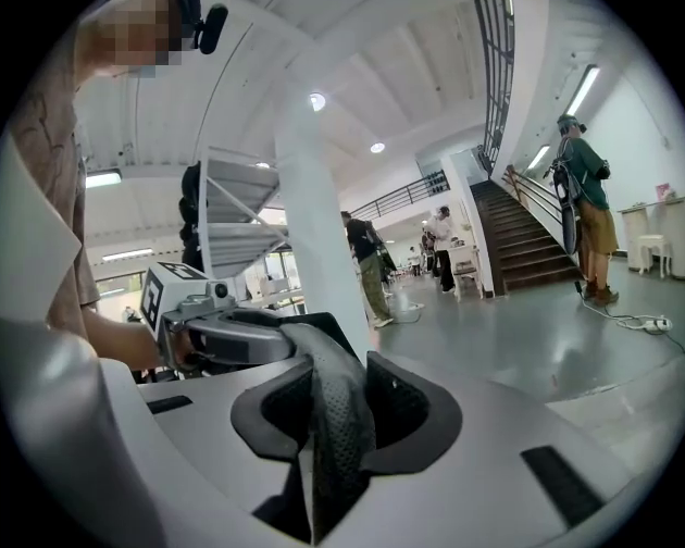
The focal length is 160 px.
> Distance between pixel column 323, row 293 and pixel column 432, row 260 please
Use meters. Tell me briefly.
Somewhere around 2.8 metres.
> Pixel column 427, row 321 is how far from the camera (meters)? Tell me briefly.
Maybe 1.7 metres.
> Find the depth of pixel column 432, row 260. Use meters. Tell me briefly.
I'd say 2.9 metres.
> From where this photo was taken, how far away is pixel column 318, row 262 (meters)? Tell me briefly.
About 0.8 metres.
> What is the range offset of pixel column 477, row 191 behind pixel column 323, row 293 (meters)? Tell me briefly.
Pixel column 477, row 191 is farther by 0.8 metres.
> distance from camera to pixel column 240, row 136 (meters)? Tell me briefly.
It's 1.4 metres away.
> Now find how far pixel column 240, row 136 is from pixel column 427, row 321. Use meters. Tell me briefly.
It comes to 3.0 metres.
